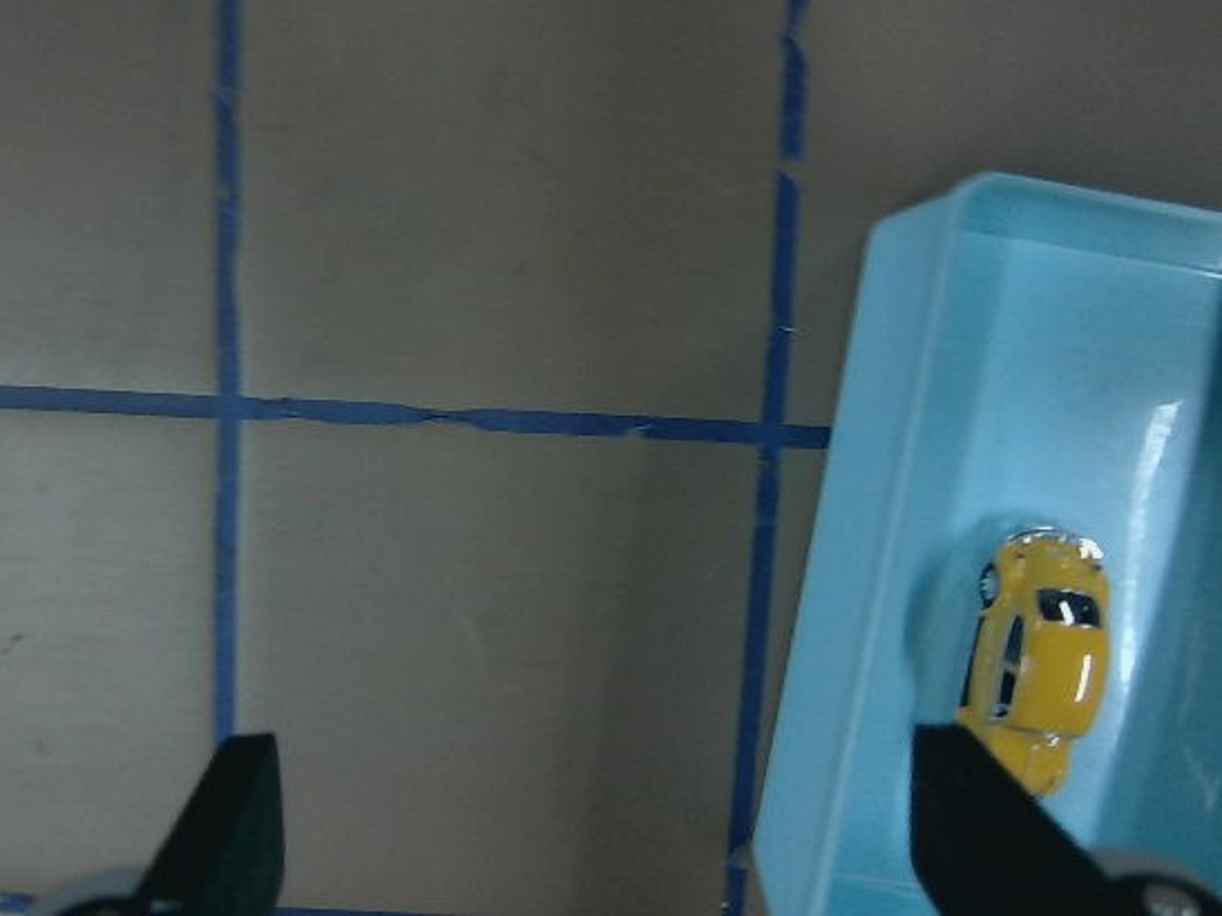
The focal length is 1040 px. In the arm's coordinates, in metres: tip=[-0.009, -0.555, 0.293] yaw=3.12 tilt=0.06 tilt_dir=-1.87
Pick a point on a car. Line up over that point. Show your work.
Car: pixel (1035, 680)
Going straight down, the gripper lands at: (531, 474)
Error right in the image ≈ 0.205 m
Error up in the image ≈ -0.087 m
Image right, in the arm's axes = (cos(yaw), sin(yaw)) = (cos(3.12), sin(3.12)) = (-1.000, 0.022)
Image up, in the arm's axes = (-sin(yaw), cos(yaw)) = (-0.022, -1.000)
Move = error right × image right + error up × image up = 0.205 × (-1.000, 0.022) + (-0.087) × (-0.022, -1.000) = (-0.203, 0.092) m
New position = tip + move = (-0.009, -0.555) + (-0.203, 0.092) = (-0.212, -0.463) m
Length of the move = √((-0.203)² + 0.092²) = 0.223 m
Lined up before the move (within 0.02 m)? 0.223 ≥ 0.02, so no
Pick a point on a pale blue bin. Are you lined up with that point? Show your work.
Pale blue bin: pixel (1035, 367)
Going straight down, the gripper lands at: (531, 474)
Error right in the image ≈ 0.219 m
Error up in the image ≈ 0.042 m
Image right, in the arm's axes = (cos(yaw), sin(yaw)) = (cos(3.12), sin(3.12)) = (-1.000, 0.022)
Image up, in the arm's axes = (-sin(yaw), cos(yaw)) = (-0.022, -1.000)
Move = error right × image right + error up × image up = 0.219 × (-1.000, 0.022) + 0.042 × (-0.022, -1.000) = (-0.220, -0.037) m
New position = tip + move = (-0.009, -0.555) + (-0.220, -0.037) = (-0.229, -0.592) m
Length of the move = √((-0.220)² + (-0.037)²) = 0.223 m
Lined up (within 0.02 m)? 0.223 ≥ 0.02, so no
